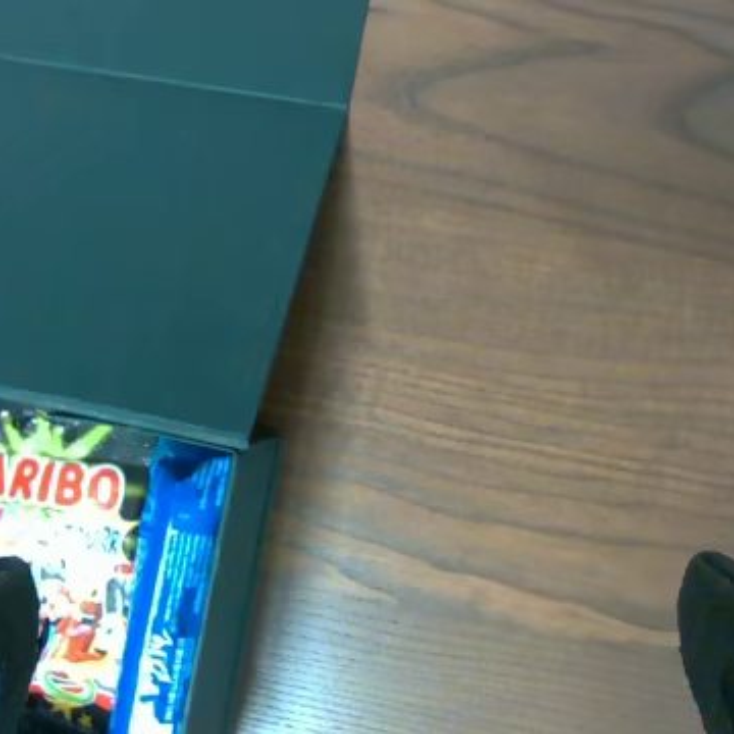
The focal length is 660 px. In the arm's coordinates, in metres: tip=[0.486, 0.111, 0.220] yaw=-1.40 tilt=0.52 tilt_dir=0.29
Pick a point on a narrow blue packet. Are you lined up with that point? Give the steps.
Narrow blue packet: pixel (188, 469)
Where the gripper would land: (383, 476)
Offset right in the image ~ -0.084 m
Offset up in the image ~ 0.004 m
Image right, in the arm's axes = (cos(yaw), sin(yaw)) = (cos(-1.40), sin(-1.40)) = (0.170, -0.985)
Image up, in the arm's axes = (-sin(yaw), cos(yaw)) = (0.985, 0.170)
Move = offset right * image right + offset up * image up = -0.084 * (0.170, -0.985) + 0.004 * (0.985, 0.170) = (-0.010, 0.083) m
New position = tip + move = (0.486, 0.111) + (-0.010, 0.083) = (0.476, 0.194) m
Distance to move = sqrt((-0.010)**2 + 0.083**2) = 0.084 m
Lined up (within 0.02 m)? 0.084 >= 0.02, so no
